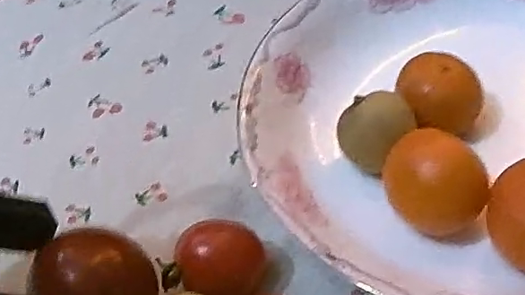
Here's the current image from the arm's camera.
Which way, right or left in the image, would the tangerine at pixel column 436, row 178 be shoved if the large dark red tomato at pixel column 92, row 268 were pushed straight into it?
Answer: Right
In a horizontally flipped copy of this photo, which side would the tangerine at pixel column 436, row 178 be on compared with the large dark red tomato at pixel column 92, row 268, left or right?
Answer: Left
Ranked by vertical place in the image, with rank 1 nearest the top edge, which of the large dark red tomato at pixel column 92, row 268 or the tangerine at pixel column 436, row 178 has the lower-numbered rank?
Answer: The tangerine
